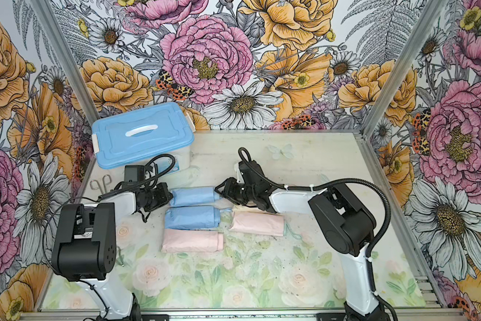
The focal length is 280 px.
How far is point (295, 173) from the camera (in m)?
1.11
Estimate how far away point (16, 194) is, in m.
0.77
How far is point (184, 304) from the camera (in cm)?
80.0
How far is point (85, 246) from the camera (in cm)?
49.3
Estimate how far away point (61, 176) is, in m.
0.98
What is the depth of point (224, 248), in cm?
89.6
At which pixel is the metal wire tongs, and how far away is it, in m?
(106, 175), 1.079 m
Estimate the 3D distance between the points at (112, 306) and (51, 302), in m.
0.34
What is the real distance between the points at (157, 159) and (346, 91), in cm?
79.0
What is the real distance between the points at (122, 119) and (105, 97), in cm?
17.7
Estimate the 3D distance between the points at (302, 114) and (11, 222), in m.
1.09
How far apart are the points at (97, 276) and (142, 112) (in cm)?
68.7
